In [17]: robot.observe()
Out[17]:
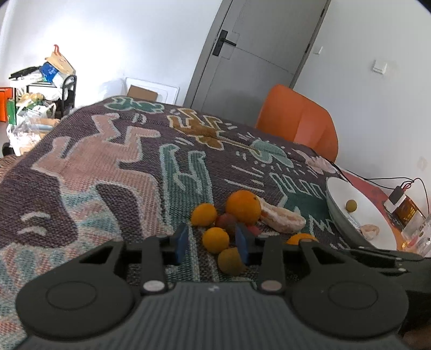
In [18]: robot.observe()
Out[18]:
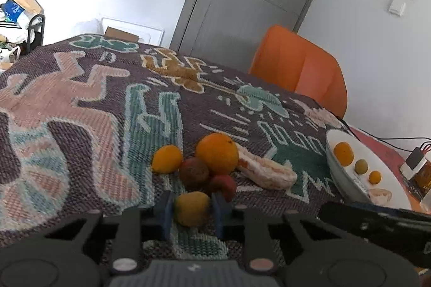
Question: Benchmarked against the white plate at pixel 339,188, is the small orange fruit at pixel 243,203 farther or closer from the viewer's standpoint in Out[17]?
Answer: closer

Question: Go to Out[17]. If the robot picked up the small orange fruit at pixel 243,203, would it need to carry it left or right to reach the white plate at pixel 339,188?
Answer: right

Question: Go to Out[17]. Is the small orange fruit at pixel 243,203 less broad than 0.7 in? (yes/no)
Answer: No.

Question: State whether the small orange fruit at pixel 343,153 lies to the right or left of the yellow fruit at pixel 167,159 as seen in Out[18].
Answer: right

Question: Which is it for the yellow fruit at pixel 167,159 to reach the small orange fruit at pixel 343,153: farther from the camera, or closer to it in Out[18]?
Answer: farther

